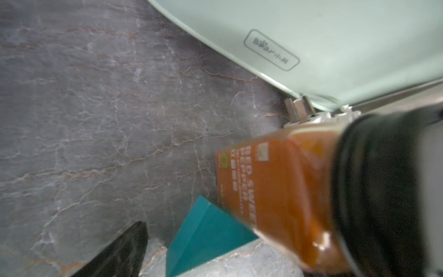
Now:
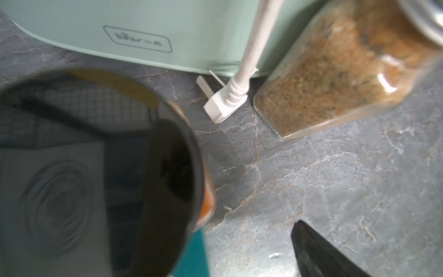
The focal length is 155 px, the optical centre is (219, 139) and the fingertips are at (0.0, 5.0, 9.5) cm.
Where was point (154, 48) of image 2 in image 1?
[275, 63]
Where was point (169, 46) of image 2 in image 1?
[291, 66]
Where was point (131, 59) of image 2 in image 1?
[239, 61]
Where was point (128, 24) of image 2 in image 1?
[278, 37]
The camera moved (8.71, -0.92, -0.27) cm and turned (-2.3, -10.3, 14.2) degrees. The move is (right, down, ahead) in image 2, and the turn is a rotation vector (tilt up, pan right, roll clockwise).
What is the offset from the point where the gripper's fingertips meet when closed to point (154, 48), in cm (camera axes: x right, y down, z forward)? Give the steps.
Same point in image 1: (275, 63)
Lens distortion: small
With the camera's turn undone = (275, 63) rotated by (2.3, 10.3, -14.2) degrees = (286, 33)
Parallax in x = 286 − 154 = 132 px
Pixels from centre = 286 − 219 = 67 px
Depth = (focal length × move right − pixels from centre × move ahead) ÷ parallax = (155 × 8.71 − 67 × (-0.27)) ÷ 132 = (1350.05 − (-18.09)) ÷ 132 = 1368.14 ÷ 132 = 10.4 cm
Right of the camera ≈ -4.4 cm
Down from the camera ≈ -5.7 cm
Offset = (right, down, depth) − fingertips = (-4.4, -5.7, 10.4) − (0.0, 5.0, 9.5) = (-4.4, -10.7, 0.9) cm
Between the fingers? no
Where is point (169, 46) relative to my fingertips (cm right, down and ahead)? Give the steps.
Same point in image 1: (291, 66)
Lens distortion: small
With the camera's turn undone = (291, 66) rotated by (2.3, 10.3, -14.2) degrees = (306, 29)
Parallax in x = 306 − 169 = 137 px
Pixels from centre = 306 − 219 = 87 px
Depth = (focal length × move right − pixels from centre × move ahead) ÷ parallax = (155 × 8.71 − 87 × (-0.27)) ÷ 137 = (1350.05 − (-23.49)) ÷ 137 = 1373.54 ÷ 137 = 10.0 cm
Right of the camera ≈ -3.3 cm
Down from the camera ≈ -5.6 cm
Offset = (right, down, depth) − fingertips = (-3.3, -5.6, 10.0) − (0.0, 5.0, 9.5) = (-3.3, -10.6, 0.5) cm
Between the fingers? no
